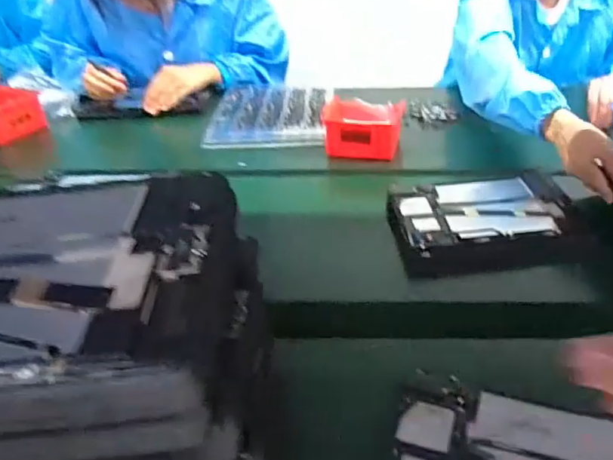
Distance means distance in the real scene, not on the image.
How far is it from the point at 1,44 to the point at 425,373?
1.262 meters

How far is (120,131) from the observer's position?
1122mm

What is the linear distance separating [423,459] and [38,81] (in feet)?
3.444

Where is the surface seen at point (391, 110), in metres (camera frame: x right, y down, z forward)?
(0.149, -0.209, 0.908)

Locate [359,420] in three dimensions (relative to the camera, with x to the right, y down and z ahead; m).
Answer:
(0.046, 0.159, 0.446)

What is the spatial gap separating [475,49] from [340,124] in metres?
0.267

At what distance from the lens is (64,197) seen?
13.58 inches

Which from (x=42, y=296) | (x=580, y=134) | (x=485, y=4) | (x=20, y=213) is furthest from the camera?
(x=485, y=4)

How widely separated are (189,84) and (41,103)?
0.275 metres

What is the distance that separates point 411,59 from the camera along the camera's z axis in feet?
6.482

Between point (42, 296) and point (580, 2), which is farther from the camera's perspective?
point (580, 2)

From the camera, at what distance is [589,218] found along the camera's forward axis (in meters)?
0.641

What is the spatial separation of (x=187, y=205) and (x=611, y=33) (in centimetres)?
107.1

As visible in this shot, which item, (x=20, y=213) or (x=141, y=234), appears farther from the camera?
(x=20, y=213)

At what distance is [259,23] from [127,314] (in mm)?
1054

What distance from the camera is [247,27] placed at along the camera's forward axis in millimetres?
1186

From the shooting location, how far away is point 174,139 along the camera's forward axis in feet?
3.717

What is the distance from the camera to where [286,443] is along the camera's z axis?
1.400ft

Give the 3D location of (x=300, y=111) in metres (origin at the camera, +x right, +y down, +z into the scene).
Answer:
(-0.010, -0.226, 1.007)

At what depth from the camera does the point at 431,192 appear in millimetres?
730

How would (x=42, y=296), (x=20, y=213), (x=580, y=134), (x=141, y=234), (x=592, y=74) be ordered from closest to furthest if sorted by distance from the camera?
(x=42, y=296) → (x=141, y=234) → (x=20, y=213) → (x=580, y=134) → (x=592, y=74)

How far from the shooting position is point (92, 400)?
234mm
